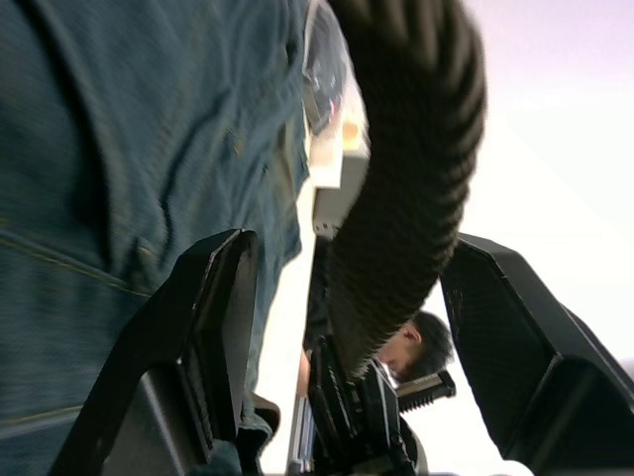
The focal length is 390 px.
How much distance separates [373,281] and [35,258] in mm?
77

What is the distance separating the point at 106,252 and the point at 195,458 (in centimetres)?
6.5

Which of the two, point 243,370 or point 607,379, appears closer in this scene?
point 607,379

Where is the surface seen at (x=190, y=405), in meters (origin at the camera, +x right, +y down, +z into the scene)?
(-0.019, 0.026, 0.061)

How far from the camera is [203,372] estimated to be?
0.214ft

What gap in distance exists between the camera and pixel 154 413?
0.187ft

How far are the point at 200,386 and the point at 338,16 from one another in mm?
59

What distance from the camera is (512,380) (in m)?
0.07

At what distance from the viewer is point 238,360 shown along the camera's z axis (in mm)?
74

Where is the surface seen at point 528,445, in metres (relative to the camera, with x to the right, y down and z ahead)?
(0.037, 0.036, 0.066)

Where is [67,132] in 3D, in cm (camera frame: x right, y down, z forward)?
(-5.8, -2.5, 9.3)

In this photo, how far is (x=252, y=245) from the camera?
0.284ft

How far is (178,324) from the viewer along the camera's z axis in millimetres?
61

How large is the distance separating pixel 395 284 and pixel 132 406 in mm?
48

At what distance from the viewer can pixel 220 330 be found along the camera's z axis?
0.06 meters

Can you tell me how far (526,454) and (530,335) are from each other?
2.3 cm

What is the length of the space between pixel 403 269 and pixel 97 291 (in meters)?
0.08

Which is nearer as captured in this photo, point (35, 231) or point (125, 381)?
point (125, 381)

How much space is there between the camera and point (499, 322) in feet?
0.23

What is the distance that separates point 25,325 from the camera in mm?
89

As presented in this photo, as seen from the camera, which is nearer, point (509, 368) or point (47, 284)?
point (509, 368)
